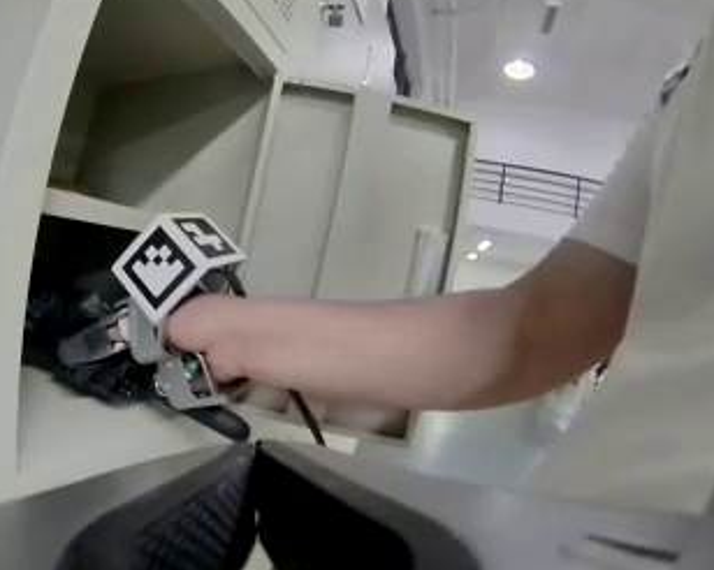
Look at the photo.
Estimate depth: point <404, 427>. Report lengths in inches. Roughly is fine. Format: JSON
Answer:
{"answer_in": 17}
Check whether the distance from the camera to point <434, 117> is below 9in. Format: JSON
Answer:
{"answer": false}
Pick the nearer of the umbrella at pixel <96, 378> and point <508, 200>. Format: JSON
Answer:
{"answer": "umbrella at pixel <96, 378>"}
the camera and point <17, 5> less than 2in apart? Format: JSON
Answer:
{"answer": false}
